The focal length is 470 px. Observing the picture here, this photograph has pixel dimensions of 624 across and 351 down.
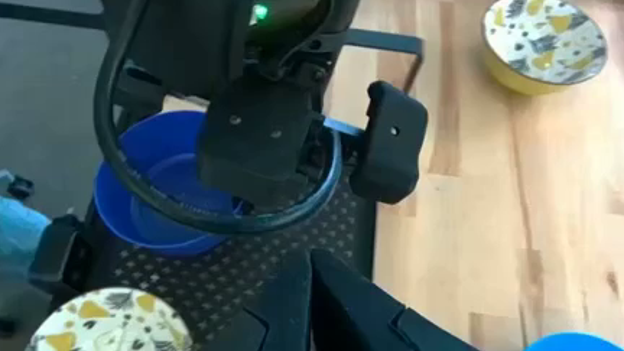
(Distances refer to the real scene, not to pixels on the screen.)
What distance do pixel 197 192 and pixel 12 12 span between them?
5.155 ft

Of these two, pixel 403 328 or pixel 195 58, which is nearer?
pixel 403 328

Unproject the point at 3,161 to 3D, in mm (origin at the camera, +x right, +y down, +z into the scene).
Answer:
(-869, -42, 1256)

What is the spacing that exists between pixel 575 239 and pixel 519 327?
10.5cm

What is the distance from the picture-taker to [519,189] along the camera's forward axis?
461 millimetres

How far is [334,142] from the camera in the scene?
0.762 feet

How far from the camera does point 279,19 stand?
0.584ft

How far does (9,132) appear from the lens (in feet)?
4.27

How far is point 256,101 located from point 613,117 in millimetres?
442

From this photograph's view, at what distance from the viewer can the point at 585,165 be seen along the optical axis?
0.48 meters

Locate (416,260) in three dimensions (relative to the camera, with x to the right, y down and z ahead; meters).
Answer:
(0.090, 0.075, 0.415)

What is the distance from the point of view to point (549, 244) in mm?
436

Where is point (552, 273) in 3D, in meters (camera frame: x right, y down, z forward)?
(0.209, 0.086, 0.423)

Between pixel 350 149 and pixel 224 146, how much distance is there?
0.311ft

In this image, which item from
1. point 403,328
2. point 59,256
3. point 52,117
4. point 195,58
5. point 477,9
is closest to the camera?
point 403,328

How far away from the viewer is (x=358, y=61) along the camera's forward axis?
1.702 feet

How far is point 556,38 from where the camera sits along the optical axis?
1.721ft

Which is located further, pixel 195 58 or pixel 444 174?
pixel 444 174

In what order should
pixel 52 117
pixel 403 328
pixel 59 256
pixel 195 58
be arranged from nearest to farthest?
pixel 403 328, pixel 195 58, pixel 59 256, pixel 52 117

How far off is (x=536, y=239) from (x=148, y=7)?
1.291 ft

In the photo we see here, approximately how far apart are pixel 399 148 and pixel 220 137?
114mm

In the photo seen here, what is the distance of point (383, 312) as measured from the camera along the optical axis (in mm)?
74

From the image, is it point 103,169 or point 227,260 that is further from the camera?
point 227,260
